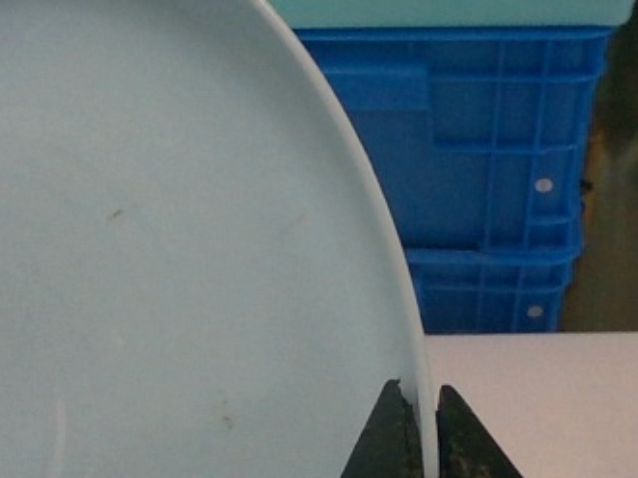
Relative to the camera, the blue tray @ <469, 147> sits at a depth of 485 millimetres.
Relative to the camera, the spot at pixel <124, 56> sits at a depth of 126 millimetres.
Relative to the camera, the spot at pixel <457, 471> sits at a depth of 80 millimetres.
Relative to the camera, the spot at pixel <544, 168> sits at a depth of 494 millimetres.
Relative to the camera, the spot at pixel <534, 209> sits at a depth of 511 millimetres.
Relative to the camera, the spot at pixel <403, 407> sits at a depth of 89 millimetres.
